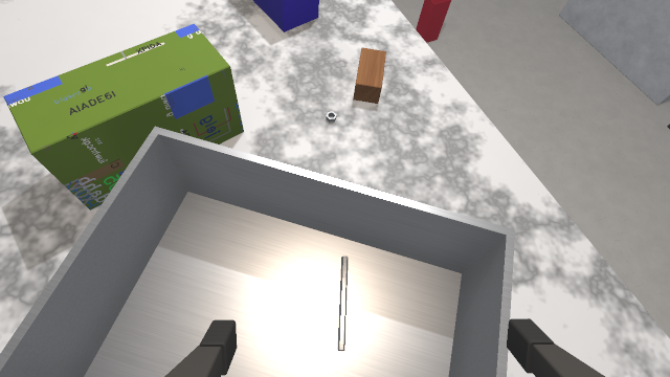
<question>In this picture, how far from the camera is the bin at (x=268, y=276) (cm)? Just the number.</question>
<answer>31.3</answer>
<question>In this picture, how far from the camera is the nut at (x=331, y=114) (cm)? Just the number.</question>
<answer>40.2</answer>
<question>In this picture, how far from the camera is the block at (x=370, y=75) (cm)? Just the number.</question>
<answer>40.2</answer>
